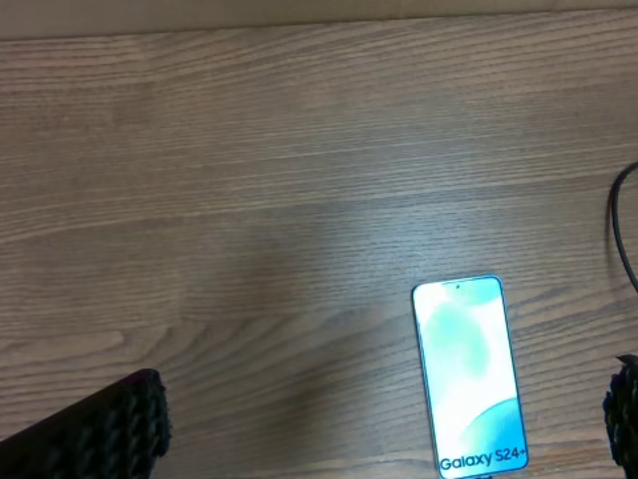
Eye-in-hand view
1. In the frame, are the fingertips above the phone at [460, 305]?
no
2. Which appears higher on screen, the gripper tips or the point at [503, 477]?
the gripper tips
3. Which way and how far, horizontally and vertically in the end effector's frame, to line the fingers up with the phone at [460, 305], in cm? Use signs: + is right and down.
[7.1, 13.3]
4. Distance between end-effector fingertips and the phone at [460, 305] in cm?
27.2
